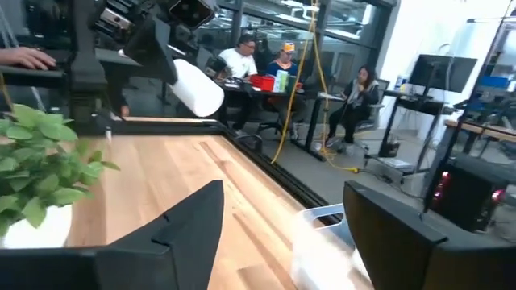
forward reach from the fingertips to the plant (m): 0.112
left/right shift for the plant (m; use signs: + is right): -0.205
